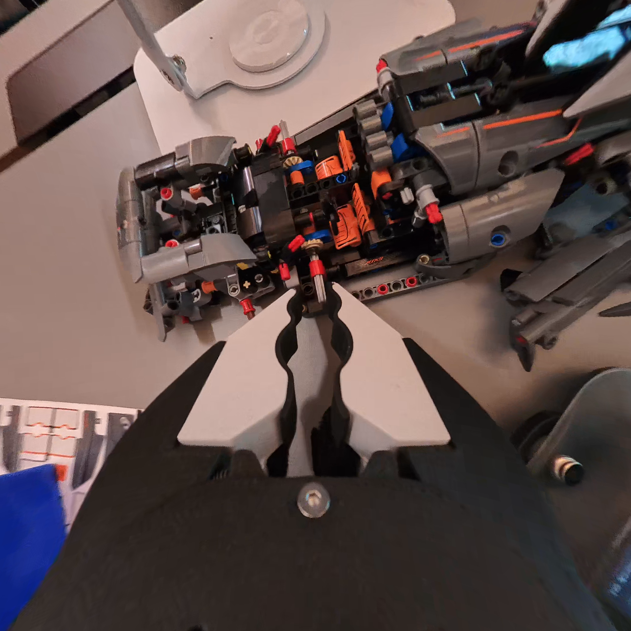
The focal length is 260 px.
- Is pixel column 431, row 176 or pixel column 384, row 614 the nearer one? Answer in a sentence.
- Pixel column 384, row 614 is closer.
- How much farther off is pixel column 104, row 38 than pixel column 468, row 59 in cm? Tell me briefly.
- Around 14.9 cm, I think.
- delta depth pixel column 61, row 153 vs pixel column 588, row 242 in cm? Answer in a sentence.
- That's about 11.5 cm.
